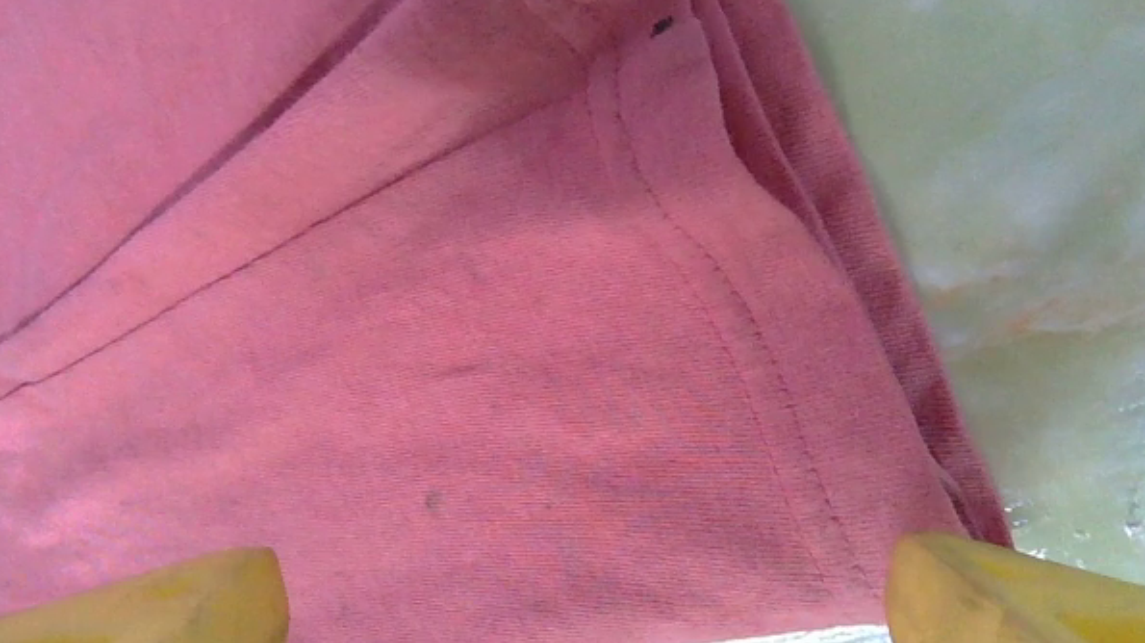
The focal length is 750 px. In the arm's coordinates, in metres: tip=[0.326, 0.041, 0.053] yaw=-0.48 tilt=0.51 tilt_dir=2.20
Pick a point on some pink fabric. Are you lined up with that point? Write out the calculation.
Pink fabric: at (418, 241)
Going straight down, the gripper lands at: (689, 447)
Error right in the picture ≈ -0.052 m
Error up in the picture ≈ 0.034 m
Picture right, in the arm's axes = (cos(yaw), sin(yaw)) = (cos(-0.48), sin(-0.48)) = (0.887, -0.462)
Picture up, in the arm's axes = (-sin(yaw), cos(yaw)) = (0.462, 0.887)
Move = error right * picture right + error up * picture up = -0.052 * (0.887, -0.462) + 0.034 * (0.462, 0.887) = (-0.030, 0.054) m
New position = tip + move = (0.326, 0.041) + (-0.030, 0.054) = (0.296, 0.095) m
Length of the move = sqrt((-0.030)^2 + 0.054^2) = 0.062 m
Lined up (within 0.02 m)? 0.062 >= 0.02, so no
